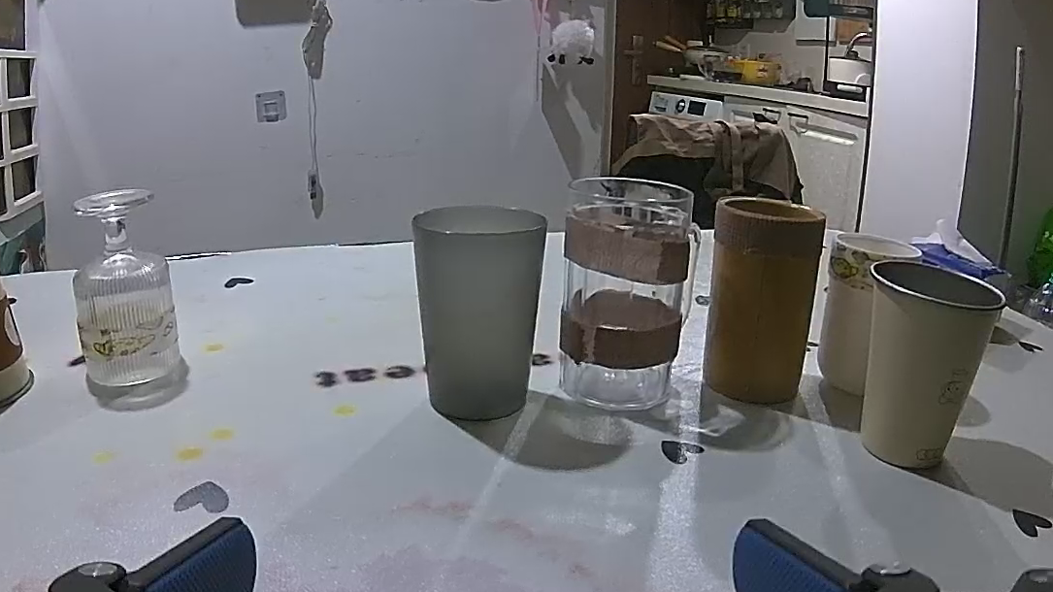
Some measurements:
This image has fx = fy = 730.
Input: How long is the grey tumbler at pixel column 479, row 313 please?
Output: 12.8 cm
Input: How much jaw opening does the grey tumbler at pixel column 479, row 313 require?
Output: 6.5 cm
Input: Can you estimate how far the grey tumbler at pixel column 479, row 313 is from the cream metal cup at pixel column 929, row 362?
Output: 24.6 cm
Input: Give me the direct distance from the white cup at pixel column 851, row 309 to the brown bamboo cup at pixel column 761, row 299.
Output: 6.9 cm
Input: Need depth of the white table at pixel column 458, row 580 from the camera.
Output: 28.8 cm
